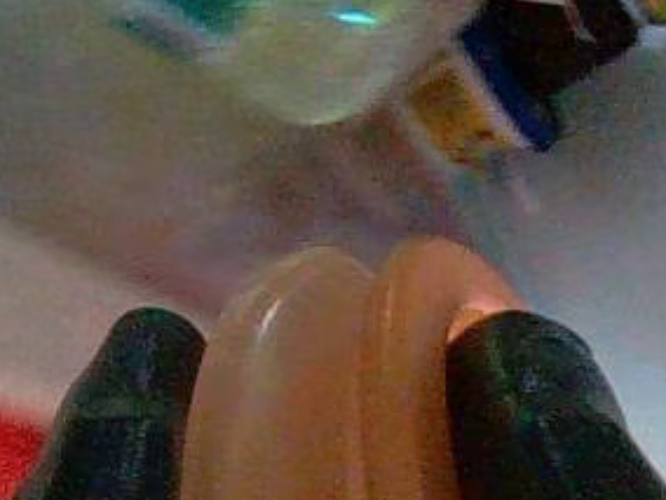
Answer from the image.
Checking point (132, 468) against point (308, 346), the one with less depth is point (132, 468).
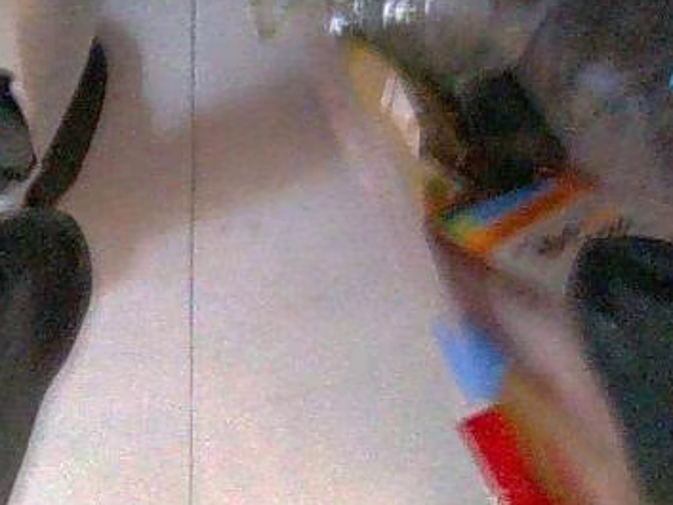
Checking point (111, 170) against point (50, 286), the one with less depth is point (50, 286).
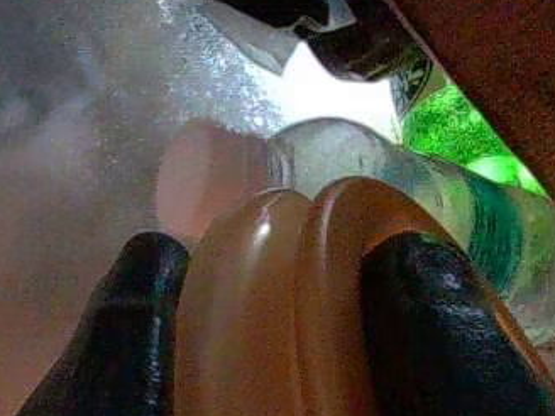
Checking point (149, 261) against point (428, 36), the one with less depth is point (149, 261).
